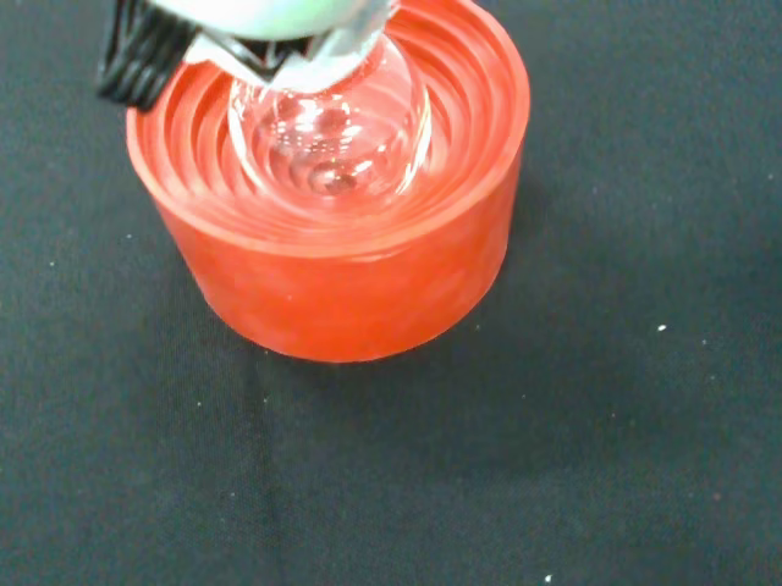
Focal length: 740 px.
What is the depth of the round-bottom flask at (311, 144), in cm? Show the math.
Physical span ≈ 4.7 cm
Opposite edges: (244, 166), (429, 107)
Span in pixels = sqrt((429 - 244)^2 + (166 - 107)^2) = 194 px
Distance from the camera = focal length * physical span / span in pixels = 740 * 4.7 / 194 = 17.9 cm
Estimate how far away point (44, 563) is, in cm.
17.3
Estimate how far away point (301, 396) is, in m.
0.19
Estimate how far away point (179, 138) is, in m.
0.18
